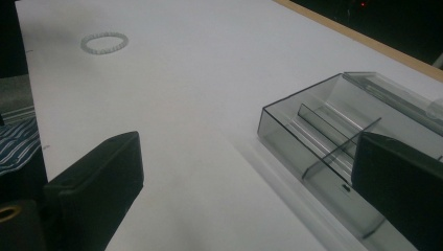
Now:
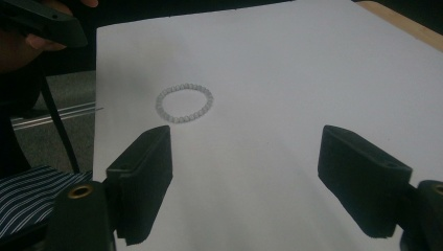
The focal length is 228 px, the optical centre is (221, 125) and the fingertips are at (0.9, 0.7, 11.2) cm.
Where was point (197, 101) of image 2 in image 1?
[116, 42]
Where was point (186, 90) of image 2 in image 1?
[106, 37]
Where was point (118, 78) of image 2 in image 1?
[43, 34]
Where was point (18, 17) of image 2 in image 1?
out of view
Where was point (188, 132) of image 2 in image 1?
[110, 59]
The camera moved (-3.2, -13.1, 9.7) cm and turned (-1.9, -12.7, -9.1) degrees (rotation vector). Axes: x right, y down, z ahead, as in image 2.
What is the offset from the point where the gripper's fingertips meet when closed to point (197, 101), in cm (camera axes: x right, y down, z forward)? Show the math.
Match in image 1: (116, 42)
Lens distortion: small
With the camera's turn undone = (116, 42) rotated by (1.9, 12.7, 9.1) degrees = (185, 28)
Parallax in y = 28 − 101 = -73 px
Pixels from centre = 28 − 125 = -97 px
Depth = (focal length × move down − pixels from centre × move ahead) ÷ parallax = (228 × (-13.1) − (-97) × 9.7) ÷ (-73) = (-2986.8 − (-940.9)) ÷ (-73) = -2045.9 ÷ (-73) = 28.0 cm
Right of the camera = (x − centre x) × depth ÷ focal length = (197 − 221) × 28.0 ÷ 228 = -2.9 cm
Down from the camera = (y − centre y) × depth ÷ focal length = (101 − 125) × 28.0 ÷ 228 = -2.9 cm
Offset = (right, down, depth) − fingertips = (-2.9, -2.9, 28.0) − (0.9, 0.7, 11.2) = (-3.8, -3.6, 16.8) cm
Would closing now pinch that exact spot? no
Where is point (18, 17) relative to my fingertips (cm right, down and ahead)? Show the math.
Match in image 1: out of view, so can't triangulate
Estimated depth ≈ 14.9 cm
Right of the camera = (x − centre x) × depth ÷ focal length = (18 − 221) × 14.9 ÷ 228 = -13.3 cm
Down from the camera = (y − centre y) × depth ÷ focal length = (17 − 125) × 14.9 ÷ 228 = -7.1 cm
Offset = (right, down, depth) − fingertips = (-13.3, -7.1, 14.9) − (0.9, 0.7, 11.2) = (-14.2, -7.8, 3.7) cm
Would closing now pinch that exact spot? no
